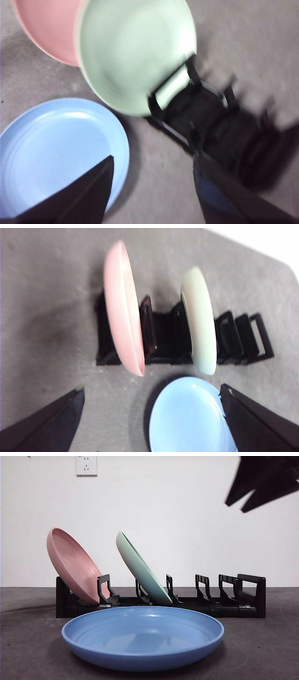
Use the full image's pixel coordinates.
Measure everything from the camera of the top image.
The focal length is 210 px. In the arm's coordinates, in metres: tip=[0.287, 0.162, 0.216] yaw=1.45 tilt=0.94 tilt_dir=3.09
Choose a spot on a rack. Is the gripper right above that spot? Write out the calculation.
Rack: pixel (219, 126)
Going straight down, the gripper lands at: (165, 208)
Error right in the picture ~ 0.086 m
Error up in the picture ~ 0.111 m
Picture right, in the arm's axes = (cos(yaw), sin(yaw)) = (cos(1.45), sin(1.45)) = (0.121, 0.993)
Picture up, in the arm's axes = (-sin(yaw), cos(yaw)) = (-0.993, 0.121)
Move = error right * picture right + error up * picture up = 0.086 * (0.121, 0.993) + 0.111 * (-0.993, 0.121) = (-0.100, 0.099) m
Goal = tip + move = (0.287, 0.162) + (-0.100, 0.099) = (0.187, 0.261) m
Length of the move = sqrt((-0.100)**2 + 0.099**2) = 0.141 m
Lined up (within 0.02 m)? 0.141 >= 0.02, so no
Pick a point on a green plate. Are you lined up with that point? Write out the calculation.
Green plate: pixel (136, 52)
Going straight down, the gripper lands at: (165, 208)
Error right in the picture ~ -0.035 m
Error up in the picture ~ 0.201 m
Picture right, in the arm's axes = (cos(yaw), sin(yaw)) = (cos(1.45), sin(1.45)) = (0.121, 0.993)
Picture up, in the arm's axes = (-sin(yaw), cos(yaw)) = (-0.993, 0.121)
Move = error right * picture right + error up * picture up = -0.035 * (0.121, 0.993) + 0.201 * (-0.993, 0.121) = (-0.204, -0.010) m
Goal = tip + move = (0.287, 0.162) + (-0.204, -0.010) = (0.083, 0.152) m
Length of the move = sqrt((-0.204)**2 + (-0.010)**2) = 0.204 m
Lined up (within 0.02 m)? 0.204 >= 0.02, so no
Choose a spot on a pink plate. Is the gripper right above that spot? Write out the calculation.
Pink plate: pixel (44, 28)
Going straight down, the gripper lands at: (165, 208)
Error right in the picture ~ -0.175 m
Error up in the picture ~ 0.241 m
Picture right, in the arm's axes = (cos(yaw), sin(yaw)) = (cos(1.45), sin(1.45)) = (0.121, 0.993)
Picture up, in the arm's axes = (-sin(yaw), cos(yaw)) = (-0.993, 0.121)
Move = error right * picture right + error up * picture up = -0.175 * (0.121, 0.993) + 0.241 * (-0.993, 0.121) = (-0.260, -0.145) m
Goal = tip + move = (0.287, 0.162) + (-0.260, -0.145) = (0.027, 0.017) m
Length of the move = sqrt((-0.260)**2 + (-0.145)**2) = 0.298 m
Lined up (within 0.02 m)? 0.298 >= 0.02, so no
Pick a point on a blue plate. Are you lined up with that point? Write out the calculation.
Blue plate: pixel (61, 149)
Going straight down, the gripper lands at: (165, 208)
Error right in the picture ~ -0.153 m
Error up in the picture ~ 0.079 m
Picture right, in the arm's axes = (cos(yaw), sin(yaw)) = (cos(1.45), sin(1.45)) = (0.121, 0.993)
Picture up, in the arm's axes = (-sin(yaw), cos(yaw)) = (-0.993, 0.121)
Move = error right * picture right + error up * picture up = -0.153 * (0.121, 0.993) + 0.079 * (-0.993, 0.121) = (-0.097, -0.142) m
Goal = tip + move = (0.287, 0.162) + (-0.097, -0.142) = (0.190, 0.020) m
Length of the move = sqrt((-0.097)**2 + (-0.142)**2) = 0.172 m
Lined up (within 0.02 m)? 0.172 >= 0.02, so no
